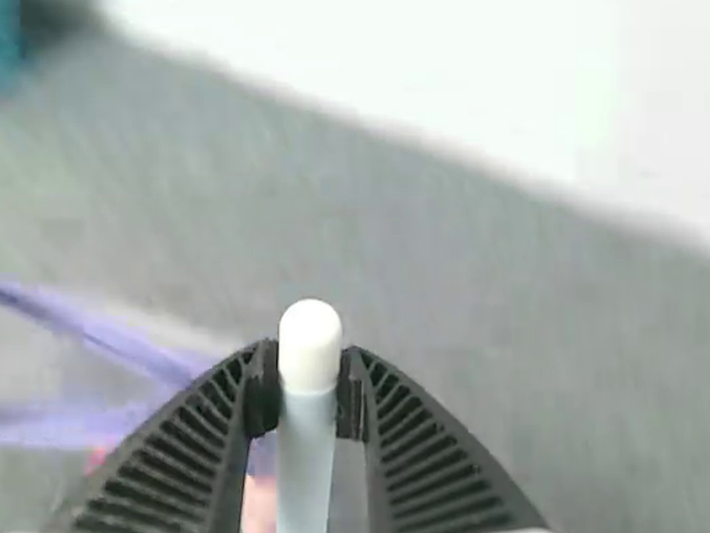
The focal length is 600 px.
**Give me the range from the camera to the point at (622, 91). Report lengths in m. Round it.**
0.42

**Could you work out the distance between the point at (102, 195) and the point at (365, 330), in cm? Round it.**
23

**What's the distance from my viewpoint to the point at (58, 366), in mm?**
366

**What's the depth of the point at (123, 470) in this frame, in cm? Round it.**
9

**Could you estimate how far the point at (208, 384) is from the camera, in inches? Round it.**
4

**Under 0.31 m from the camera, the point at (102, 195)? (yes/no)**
no

